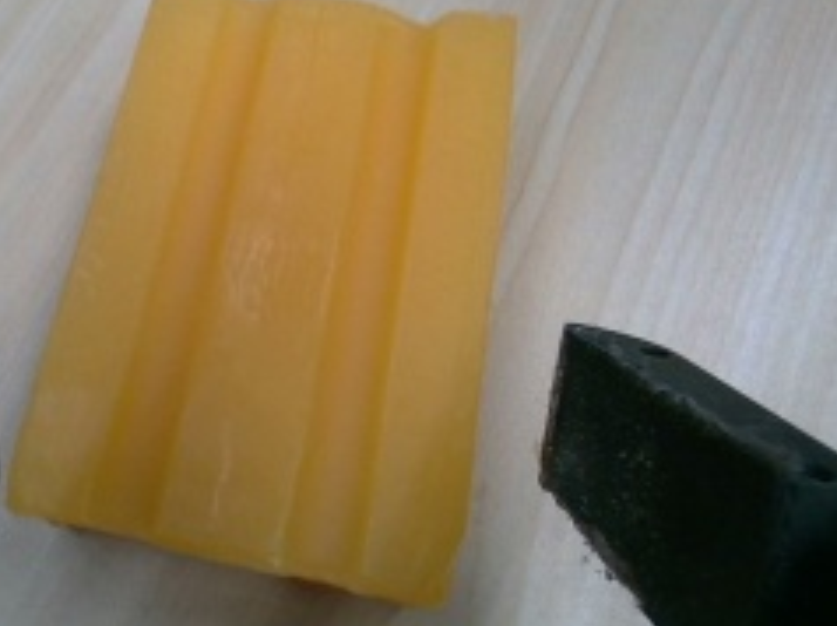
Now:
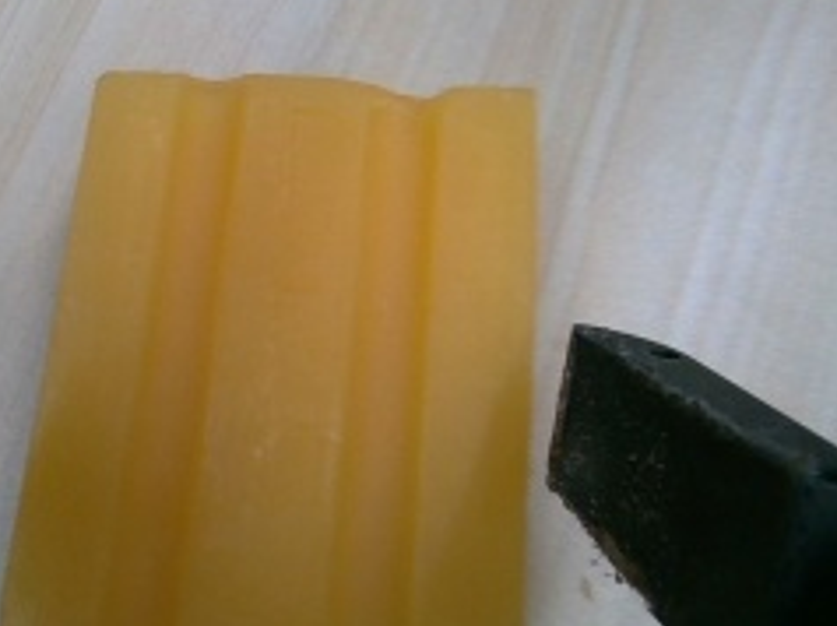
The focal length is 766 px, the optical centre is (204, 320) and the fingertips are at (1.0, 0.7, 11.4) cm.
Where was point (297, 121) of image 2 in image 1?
[318, 32]
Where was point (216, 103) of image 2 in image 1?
[251, 17]
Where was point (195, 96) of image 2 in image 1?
[234, 9]
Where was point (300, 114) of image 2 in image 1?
[321, 27]
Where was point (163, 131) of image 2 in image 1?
[204, 37]
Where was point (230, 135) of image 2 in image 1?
[260, 45]
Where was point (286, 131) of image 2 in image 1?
[308, 40]
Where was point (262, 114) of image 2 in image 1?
[289, 24]
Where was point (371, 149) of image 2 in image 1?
[377, 58]
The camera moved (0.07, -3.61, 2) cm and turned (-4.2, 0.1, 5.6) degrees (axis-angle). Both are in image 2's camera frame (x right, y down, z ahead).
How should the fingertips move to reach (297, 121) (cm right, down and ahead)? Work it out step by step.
Same point in image 1: (318, 32)
Lens distortion: small
Without the rotation = (318, 32) rotated by (4.2, -0.1, -5.6) degrees = (288, -44)
Disparity in y = -44 - 121 = -165 px
Pixels from centre = -44 - 320 = -364 px
Depth = (focal length * move down - pixels from centre * move ahead) / disparity = (766 * (-3.61) - (-364) * 2) / (-165) = (-2765.26 - (-728)) / (-165) = -2037.26 / (-165) = 12.3 cm
Right of the camera = (x - centre x) * depth / focal length = (297 - 204) * 12.3 / 766 = 1.5 cm
Down from the camera = (y - centre y) * depth / focal length = (121 - 320) * 12.3 / 766 = -3.2 cm
Offset = (right, down, depth) - fingertips = (1.5, -3.2, 12.3) - (1.0, 0.7, 11.4) = (0.5, -3.9, 0.9) cm
Between the fingers? no
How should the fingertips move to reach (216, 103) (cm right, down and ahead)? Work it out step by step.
Same point in image 1: (251, 17)
Lens distortion: small
Without the rotation = (251, 17) rotated by (4.2, -0.1, -5.6) degrees = (218, -53)
Disparity in y = -53 - 103 = -156 px
Pixels from centre = -53 - 320 = -373 px
Depth = (focal length * move down - pixels from centre * move ahead) / disparity = (766 * (-3.61) - (-373) * 2) / (-156) = (-2765.26 - (-746)) / (-156) = -2019.26 / (-156) = 12.9 cm
Right of the camera = (x - centre x) * depth / focal length = (216 - 204) * 12.9 / 766 = 0.2 cm
Down from the camera = (y - centre y) * depth / focal length = (103 - 320) * 12.9 / 766 = -3.7 cm
Offset = (right, down, depth) - fingertips = (0.2, -3.7, 12.9) - (1.0, 0.7, 11.4) = (-0.8, -4.4, 1.5) cm
Between the fingers? no
